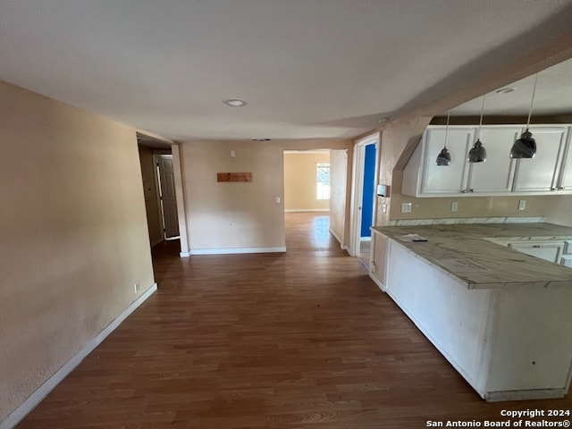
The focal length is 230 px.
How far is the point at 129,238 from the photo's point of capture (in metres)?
2.74

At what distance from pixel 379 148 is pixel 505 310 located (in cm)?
234

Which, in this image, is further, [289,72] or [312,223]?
[312,223]

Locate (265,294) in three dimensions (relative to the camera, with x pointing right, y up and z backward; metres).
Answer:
(-0.27, -1.08, -3.11)

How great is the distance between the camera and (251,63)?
4.21 ft

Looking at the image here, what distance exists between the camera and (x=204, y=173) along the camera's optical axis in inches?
176

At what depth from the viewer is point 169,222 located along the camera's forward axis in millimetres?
5828

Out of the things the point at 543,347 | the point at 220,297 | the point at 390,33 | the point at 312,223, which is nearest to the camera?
the point at 390,33

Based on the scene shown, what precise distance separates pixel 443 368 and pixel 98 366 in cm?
290

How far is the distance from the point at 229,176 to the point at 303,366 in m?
3.50

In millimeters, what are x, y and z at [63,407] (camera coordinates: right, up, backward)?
(-1568, -1354, -1619)

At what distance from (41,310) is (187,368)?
1150 mm

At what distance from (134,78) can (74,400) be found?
2288 mm

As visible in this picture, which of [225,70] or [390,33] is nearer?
[390,33]

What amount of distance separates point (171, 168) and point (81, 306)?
14.1ft

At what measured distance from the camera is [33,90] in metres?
1.62

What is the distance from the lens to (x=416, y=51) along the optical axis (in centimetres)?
118

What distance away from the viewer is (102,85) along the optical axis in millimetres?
1560

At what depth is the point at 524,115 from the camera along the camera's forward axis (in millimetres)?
2768

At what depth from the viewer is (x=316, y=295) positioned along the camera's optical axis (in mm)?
3072

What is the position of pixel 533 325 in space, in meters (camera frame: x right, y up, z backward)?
(1.69, -0.76, -1.57)

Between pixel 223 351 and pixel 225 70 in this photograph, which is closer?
pixel 225 70

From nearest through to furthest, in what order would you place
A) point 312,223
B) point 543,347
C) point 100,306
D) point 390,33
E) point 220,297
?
point 390,33 < point 543,347 < point 100,306 < point 220,297 < point 312,223
